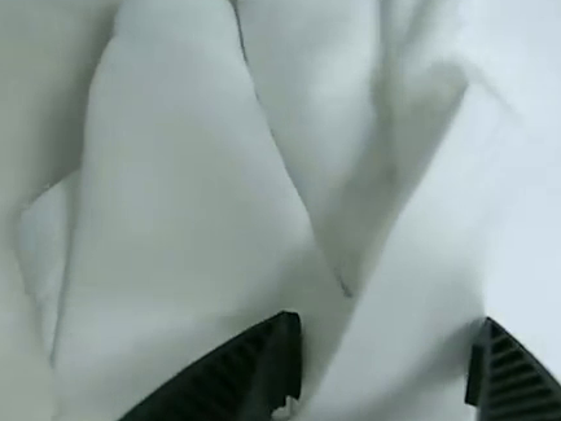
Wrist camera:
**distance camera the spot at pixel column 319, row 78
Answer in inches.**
5.5 inches

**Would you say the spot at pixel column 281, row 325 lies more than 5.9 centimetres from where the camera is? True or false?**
true

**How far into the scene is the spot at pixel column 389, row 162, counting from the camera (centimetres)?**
13.9 centimetres

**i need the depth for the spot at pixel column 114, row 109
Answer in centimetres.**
13.2 centimetres

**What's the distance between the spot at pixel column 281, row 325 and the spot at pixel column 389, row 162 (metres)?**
0.046 metres

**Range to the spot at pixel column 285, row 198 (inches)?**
5.4 inches

